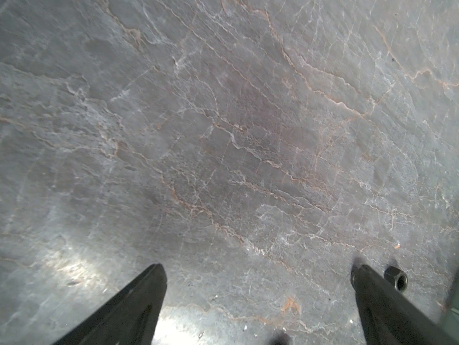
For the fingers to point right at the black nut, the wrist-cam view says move down.
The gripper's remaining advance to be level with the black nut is 2.5in.
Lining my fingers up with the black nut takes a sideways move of 5.6in to the right.
